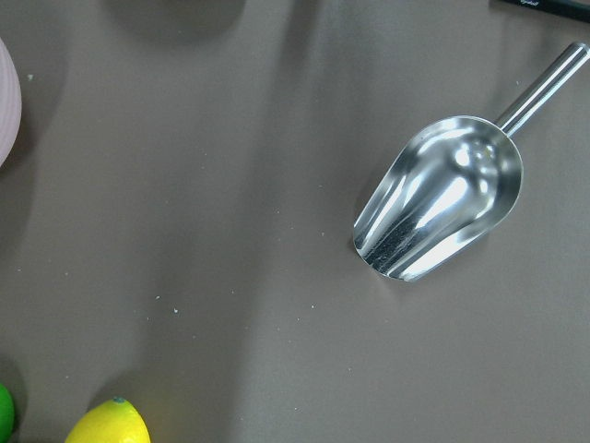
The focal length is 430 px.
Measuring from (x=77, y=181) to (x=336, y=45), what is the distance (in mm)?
259

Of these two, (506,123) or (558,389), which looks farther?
(558,389)

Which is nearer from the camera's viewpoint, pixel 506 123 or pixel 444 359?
pixel 506 123

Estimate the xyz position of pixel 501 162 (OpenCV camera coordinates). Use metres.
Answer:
(0.165, -0.046, 0.342)

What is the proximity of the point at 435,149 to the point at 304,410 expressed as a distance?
0.243m

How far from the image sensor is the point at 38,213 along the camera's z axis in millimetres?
371

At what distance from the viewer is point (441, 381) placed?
364mm

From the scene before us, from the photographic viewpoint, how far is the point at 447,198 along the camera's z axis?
1.147 ft

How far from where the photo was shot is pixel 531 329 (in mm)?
368

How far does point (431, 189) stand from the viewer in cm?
35.0

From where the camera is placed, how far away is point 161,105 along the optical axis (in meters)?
0.379

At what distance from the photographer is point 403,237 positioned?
13.90 inches

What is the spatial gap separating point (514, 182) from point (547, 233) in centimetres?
7.1

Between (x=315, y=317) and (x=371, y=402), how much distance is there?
86 mm

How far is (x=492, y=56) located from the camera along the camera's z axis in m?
0.386

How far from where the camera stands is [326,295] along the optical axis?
0.368 meters

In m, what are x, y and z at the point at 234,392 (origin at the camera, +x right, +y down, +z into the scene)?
(-0.052, 0.146, 0.362)

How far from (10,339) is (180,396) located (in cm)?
15.3

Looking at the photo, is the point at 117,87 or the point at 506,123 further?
the point at 117,87

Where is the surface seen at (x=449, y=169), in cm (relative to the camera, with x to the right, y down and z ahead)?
(12.6, -4.2, 35.0)

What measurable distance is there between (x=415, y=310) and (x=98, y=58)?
35.8 cm
